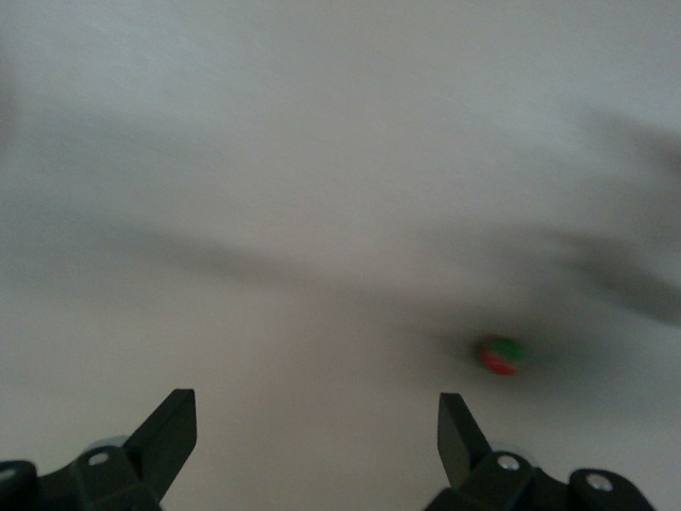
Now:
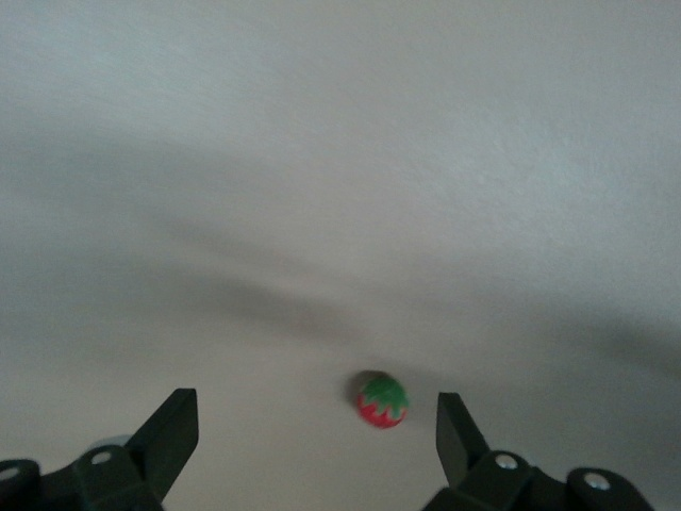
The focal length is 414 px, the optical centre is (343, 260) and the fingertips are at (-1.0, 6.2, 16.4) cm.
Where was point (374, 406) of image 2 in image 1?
[495, 358]
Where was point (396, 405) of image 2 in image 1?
[511, 357]
